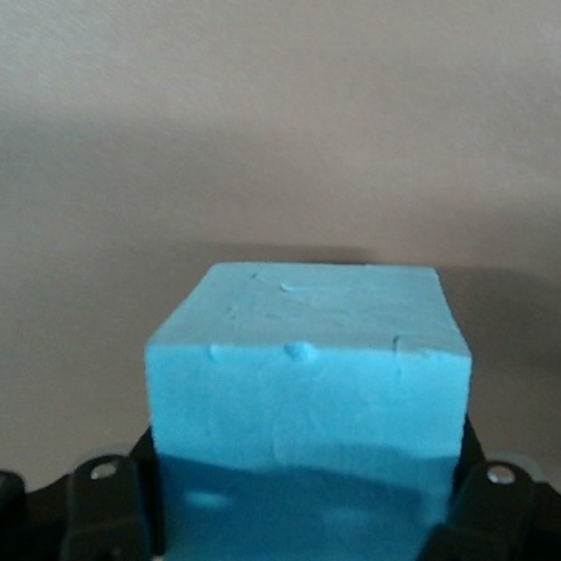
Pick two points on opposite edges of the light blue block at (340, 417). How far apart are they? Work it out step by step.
Physical span ≈ 5.9 cm
Edges: (152, 417), (462, 417)
Apparent span = 462 - 152 = 310 px
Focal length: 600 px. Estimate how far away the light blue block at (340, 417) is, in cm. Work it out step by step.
Depth = focal length × physical span / apparent span = 600 × 5.9 / 310 = 11.4 cm
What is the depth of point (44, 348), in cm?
22.0
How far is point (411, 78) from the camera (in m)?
0.20
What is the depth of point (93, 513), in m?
0.10
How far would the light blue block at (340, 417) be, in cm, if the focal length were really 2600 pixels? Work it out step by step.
Depth = focal length × physical span / apparent span = 2600 × 5.9 / 310 = 49.5 cm
